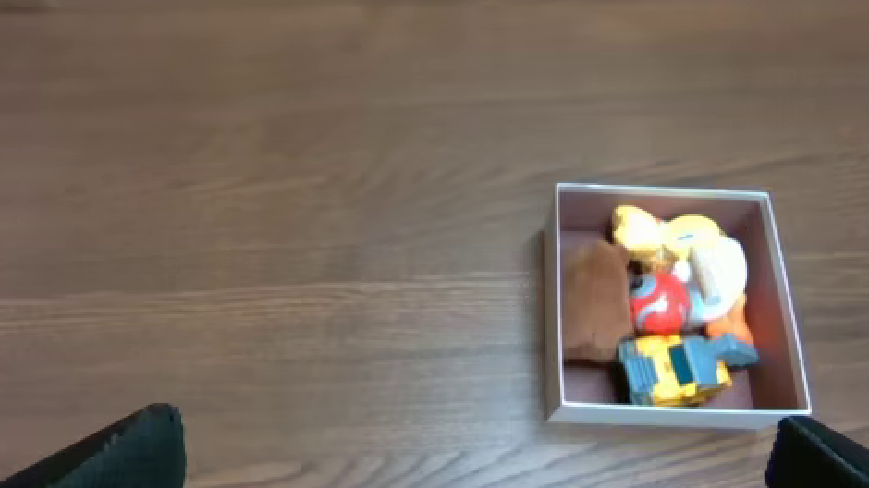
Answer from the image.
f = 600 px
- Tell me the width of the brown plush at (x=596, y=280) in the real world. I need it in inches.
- Close to 2.2 inches.
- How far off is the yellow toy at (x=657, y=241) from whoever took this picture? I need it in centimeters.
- About 53.9 centimeters.
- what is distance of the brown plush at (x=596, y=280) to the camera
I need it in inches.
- It's 19.5 inches away.
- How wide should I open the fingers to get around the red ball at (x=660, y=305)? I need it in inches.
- Around 1.9 inches across.
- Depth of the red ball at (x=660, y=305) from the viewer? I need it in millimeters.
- I'd estimate 501 millimeters.
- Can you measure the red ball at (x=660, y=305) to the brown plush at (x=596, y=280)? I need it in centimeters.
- Around 6.0 centimeters, point to point.
